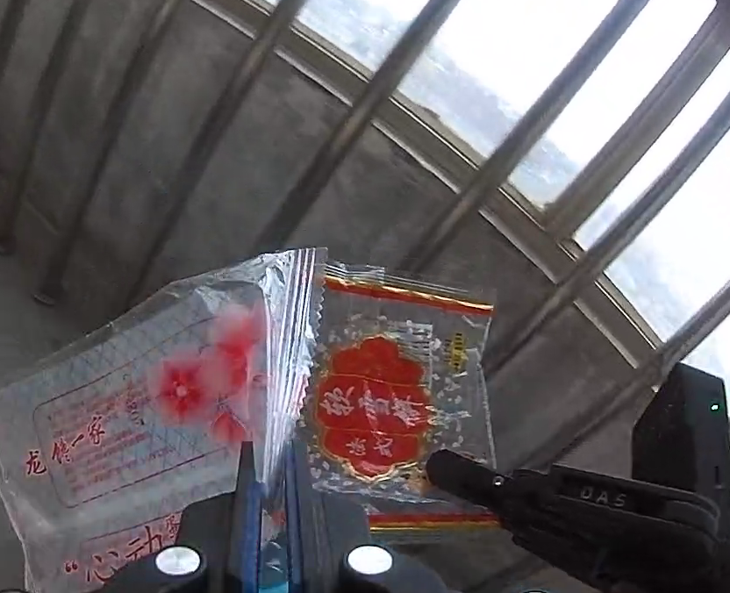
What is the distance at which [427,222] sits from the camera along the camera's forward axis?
28.78 inches

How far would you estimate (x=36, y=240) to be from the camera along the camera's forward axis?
2.879 ft

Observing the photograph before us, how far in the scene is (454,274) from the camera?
0.767 meters

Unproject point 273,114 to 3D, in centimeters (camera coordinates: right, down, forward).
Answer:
(-12.4, -26.2, 73.2)

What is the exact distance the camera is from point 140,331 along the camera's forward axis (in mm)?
139

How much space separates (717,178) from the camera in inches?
23.54

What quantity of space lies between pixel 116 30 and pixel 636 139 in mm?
796

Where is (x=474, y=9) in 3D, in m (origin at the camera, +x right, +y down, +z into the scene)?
(0.143, -0.343, 0.575)

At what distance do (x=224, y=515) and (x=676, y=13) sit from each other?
75.5 cm

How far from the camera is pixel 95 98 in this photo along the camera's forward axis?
0.775m

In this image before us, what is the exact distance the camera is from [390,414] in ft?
0.787

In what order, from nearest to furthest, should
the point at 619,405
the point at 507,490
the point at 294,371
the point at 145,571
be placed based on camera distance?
the point at 145,571 → the point at 294,371 → the point at 507,490 → the point at 619,405

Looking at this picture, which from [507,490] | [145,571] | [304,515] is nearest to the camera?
[145,571]

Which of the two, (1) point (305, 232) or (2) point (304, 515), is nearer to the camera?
(2) point (304, 515)

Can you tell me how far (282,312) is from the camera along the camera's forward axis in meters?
0.148

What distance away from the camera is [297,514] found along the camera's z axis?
9.2cm

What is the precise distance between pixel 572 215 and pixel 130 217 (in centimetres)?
71.0

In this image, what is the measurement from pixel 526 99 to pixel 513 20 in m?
0.098

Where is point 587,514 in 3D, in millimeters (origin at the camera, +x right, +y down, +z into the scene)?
(86, 78, 177)

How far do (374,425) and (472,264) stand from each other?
550 millimetres

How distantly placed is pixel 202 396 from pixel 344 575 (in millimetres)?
71

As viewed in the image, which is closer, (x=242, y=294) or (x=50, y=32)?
(x=242, y=294)

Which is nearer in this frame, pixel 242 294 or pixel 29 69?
pixel 242 294
